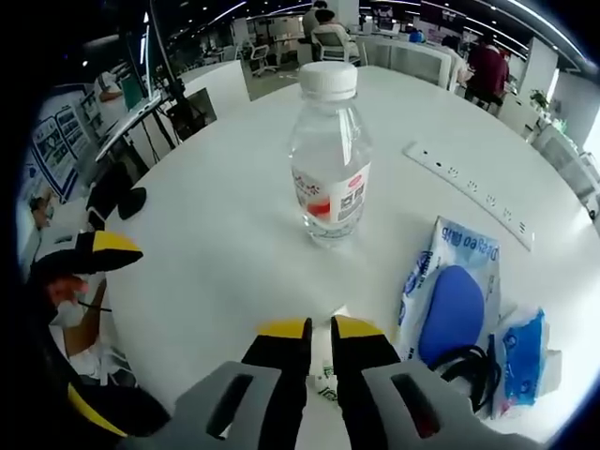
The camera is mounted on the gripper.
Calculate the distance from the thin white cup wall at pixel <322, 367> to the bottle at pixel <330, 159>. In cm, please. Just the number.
20.5

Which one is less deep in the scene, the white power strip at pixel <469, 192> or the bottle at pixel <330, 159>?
bottle

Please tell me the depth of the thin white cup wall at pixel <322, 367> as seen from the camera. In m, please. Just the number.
0.177

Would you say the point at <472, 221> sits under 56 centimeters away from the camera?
Yes

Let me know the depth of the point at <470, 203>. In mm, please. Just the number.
277

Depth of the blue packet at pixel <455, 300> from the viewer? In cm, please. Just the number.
17.8

